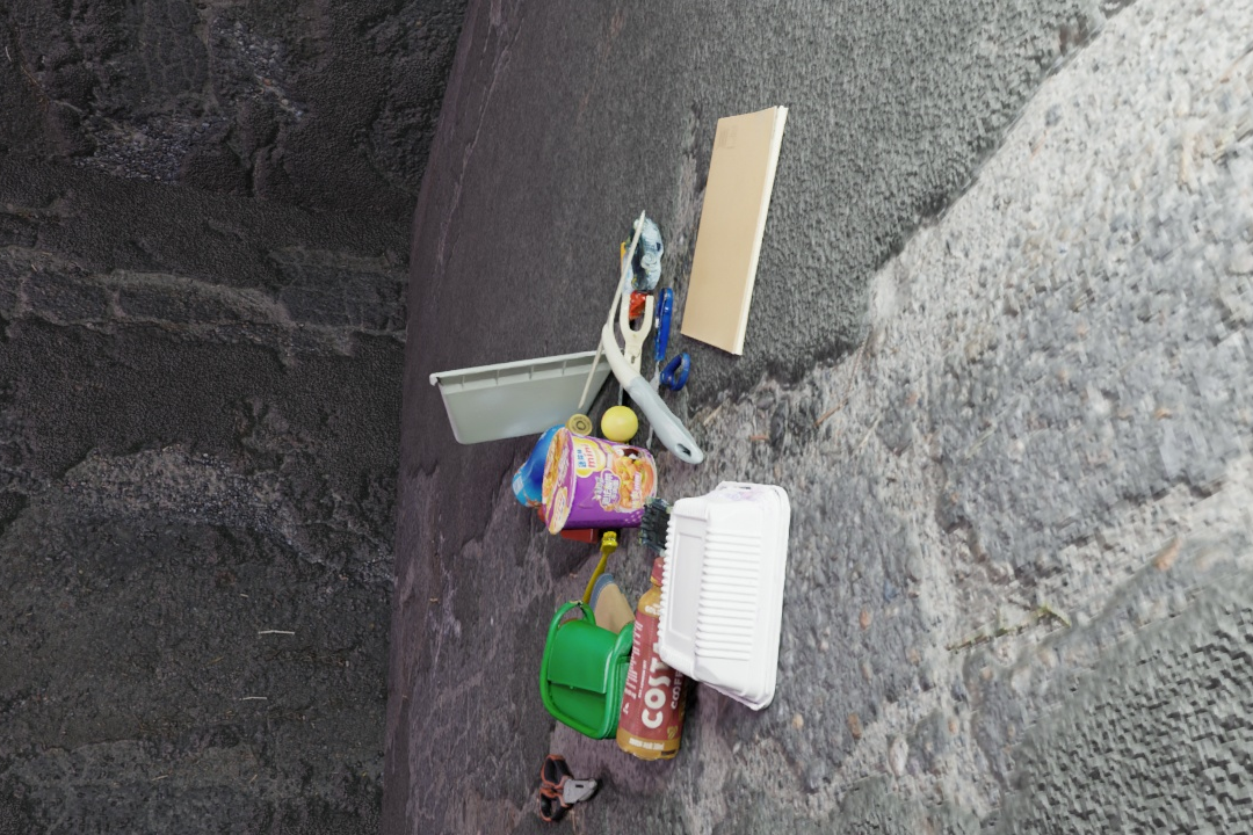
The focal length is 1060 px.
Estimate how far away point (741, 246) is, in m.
0.97
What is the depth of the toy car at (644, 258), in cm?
115.7
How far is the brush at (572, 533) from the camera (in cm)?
124.1
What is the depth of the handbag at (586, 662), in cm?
103.8
